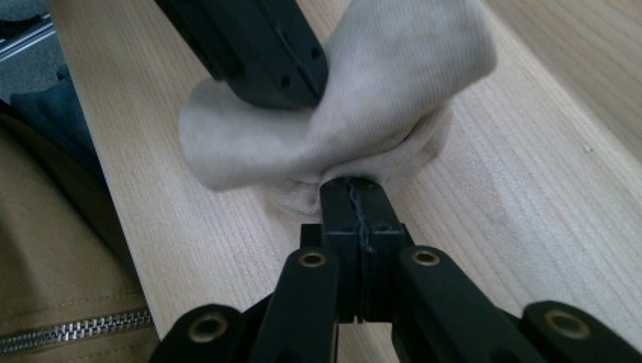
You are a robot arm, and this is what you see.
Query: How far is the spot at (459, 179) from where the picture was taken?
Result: 11.4 cm
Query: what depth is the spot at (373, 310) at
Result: 6.6 cm
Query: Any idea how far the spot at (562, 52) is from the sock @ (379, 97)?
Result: 9.3 cm
